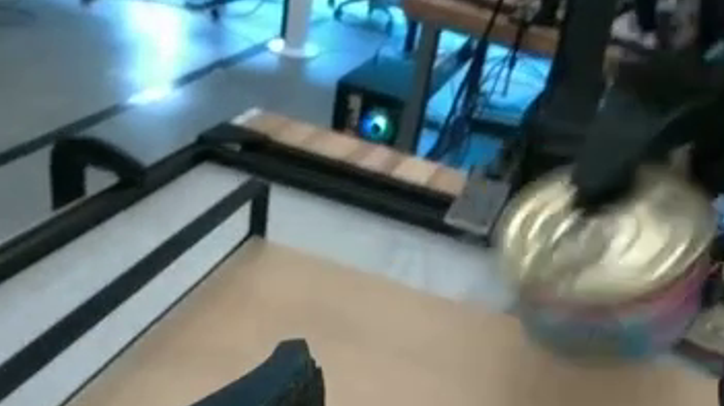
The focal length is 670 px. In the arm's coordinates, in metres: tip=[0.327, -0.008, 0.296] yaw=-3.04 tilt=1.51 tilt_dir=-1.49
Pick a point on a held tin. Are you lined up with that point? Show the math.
Held tin: at (609, 256)
Going straight down, the gripper lands: below the image
Offset right in the image ≈ 0.061 m
Offset up in the image ≈ 0.162 m
Image right, in the arm's axes = (cos(yaw), sin(yaw)) = (cos(-3.04), sin(-3.04)) = (-0.995, -0.101)
Image up, in the arm's axes = (-sin(yaw), cos(yaw)) = (0.101, -0.995)
Move = offset right × image right + offset up × image up = 0.061 × (-0.995, -0.101) + 0.162 × (0.101, -0.995) = (-0.044, -0.167) m
Goal = tip + move = (0.327, -0.008) + (-0.044, -0.167) = (0.283, -0.175) m
Distance to move = √((-0.044)² + (-0.167)²) = 0.173 m
Lined up (within 0.02 m)? 0.173 ≥ 0.02, so no
